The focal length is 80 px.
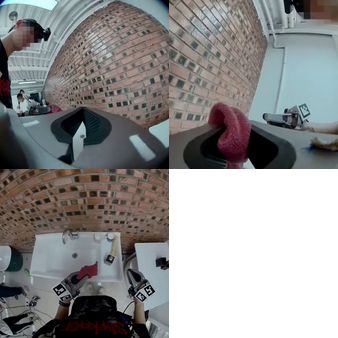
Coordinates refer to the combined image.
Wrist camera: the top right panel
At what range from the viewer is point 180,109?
0.383 m

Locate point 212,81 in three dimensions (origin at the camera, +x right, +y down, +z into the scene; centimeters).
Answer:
(-30.6, -1.8, 58.0)

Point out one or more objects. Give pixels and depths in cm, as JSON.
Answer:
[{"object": "cloth", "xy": [230, 134], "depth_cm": 7.8}]

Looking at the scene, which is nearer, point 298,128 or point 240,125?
point 240,125

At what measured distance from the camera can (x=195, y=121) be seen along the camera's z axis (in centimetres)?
48.6

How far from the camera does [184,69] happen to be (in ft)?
1.235

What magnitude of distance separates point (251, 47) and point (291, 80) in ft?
2.492

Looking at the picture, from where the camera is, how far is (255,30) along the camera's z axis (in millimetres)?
1050

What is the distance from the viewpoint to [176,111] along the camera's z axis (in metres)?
0.361

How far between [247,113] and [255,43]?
41.25 inches

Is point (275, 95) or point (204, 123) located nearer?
point (204, 123)

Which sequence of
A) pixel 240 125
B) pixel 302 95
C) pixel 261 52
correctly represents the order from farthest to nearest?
pixel 261 52
pixel 302 95
pixel 240 125

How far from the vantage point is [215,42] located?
530 mm

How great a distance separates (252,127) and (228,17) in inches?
32.36

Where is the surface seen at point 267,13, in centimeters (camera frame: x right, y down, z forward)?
(24.2, -108.9, 104.3)

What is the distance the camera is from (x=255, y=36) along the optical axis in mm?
1094

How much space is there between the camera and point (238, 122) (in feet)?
0.288

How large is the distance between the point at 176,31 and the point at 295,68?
1460mm
